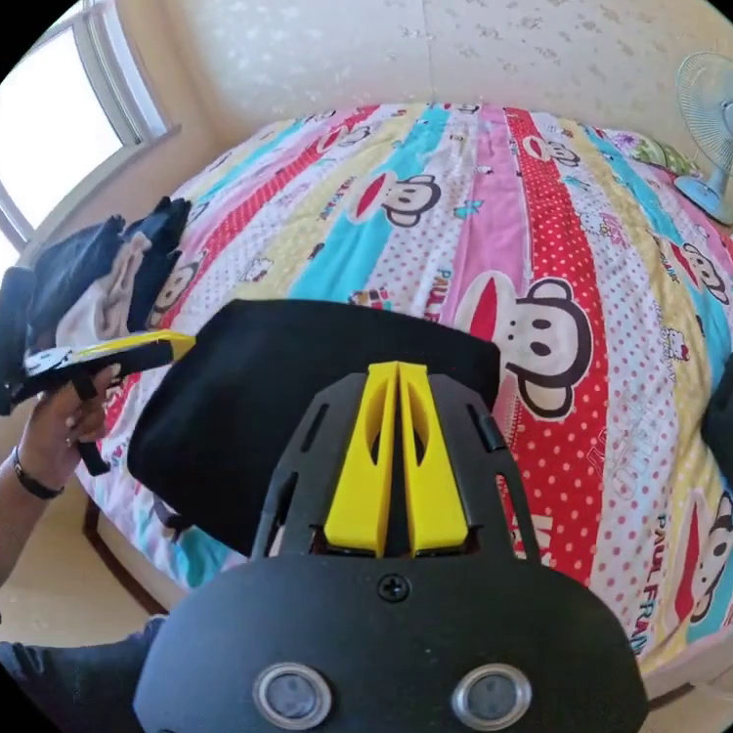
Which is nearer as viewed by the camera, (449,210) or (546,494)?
(546,494)

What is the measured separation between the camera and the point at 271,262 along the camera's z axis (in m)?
0.353

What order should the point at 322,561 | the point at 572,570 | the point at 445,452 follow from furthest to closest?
1. the point at 572,570
2. the point at 445,452
3. the point at 322,561

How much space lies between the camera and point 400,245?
1.069 feet

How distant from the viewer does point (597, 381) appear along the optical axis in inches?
7.54

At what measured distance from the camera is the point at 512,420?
195mm

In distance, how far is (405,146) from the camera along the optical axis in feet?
1.675

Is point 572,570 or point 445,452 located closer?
point 445,452

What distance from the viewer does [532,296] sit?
25.5cm

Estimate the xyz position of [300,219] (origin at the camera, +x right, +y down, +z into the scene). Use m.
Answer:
(-0.106, -0.230, 0.396)

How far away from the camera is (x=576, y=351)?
0.688 feet

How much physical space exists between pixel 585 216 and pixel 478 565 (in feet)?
1.602

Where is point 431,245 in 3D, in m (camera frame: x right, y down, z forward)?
(0.078, -0.151, 0.319)

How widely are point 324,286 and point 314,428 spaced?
0.814ft

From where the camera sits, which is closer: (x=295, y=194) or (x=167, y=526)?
(x=167, y=526)

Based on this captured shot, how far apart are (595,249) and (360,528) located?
1.355 ft

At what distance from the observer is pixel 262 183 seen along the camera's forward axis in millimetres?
535

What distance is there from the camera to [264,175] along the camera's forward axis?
56.3cm

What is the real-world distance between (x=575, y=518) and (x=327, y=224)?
443mm

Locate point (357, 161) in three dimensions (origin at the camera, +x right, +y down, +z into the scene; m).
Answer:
(-0.027, -0.423, 0.485)

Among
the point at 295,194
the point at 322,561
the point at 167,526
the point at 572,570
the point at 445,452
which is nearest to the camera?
the point at 322,561

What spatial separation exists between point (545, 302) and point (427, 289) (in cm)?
12.8

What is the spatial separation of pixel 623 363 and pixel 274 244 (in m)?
0.457
